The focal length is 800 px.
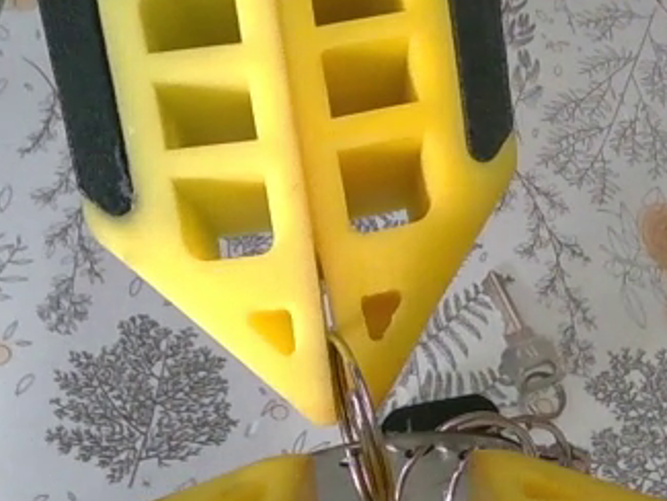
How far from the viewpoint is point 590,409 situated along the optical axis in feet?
1.054

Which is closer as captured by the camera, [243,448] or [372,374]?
[372,374]

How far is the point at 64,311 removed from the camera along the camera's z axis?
0.993 ft

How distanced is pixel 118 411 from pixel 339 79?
0.222 m

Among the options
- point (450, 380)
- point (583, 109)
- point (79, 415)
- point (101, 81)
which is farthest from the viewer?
point (583, 109)

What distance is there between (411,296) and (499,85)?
1.07 inches

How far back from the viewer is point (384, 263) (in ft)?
0.312

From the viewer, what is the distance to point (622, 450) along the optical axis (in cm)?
31.6

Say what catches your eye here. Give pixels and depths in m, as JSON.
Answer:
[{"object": "keys", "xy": [518, 341], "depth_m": 0.330}]

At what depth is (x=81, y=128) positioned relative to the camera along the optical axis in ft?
0.300

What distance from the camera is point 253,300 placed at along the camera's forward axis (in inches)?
3.72

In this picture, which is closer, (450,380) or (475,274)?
(450,380)

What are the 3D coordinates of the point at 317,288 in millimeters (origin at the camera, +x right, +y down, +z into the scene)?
(-2, 4, 95)

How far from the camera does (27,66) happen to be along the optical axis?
352 millimetres

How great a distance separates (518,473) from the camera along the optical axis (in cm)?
8.4

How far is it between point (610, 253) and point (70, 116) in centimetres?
31.1

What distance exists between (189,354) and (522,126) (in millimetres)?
195

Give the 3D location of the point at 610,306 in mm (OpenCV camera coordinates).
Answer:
(121, 25, 346)
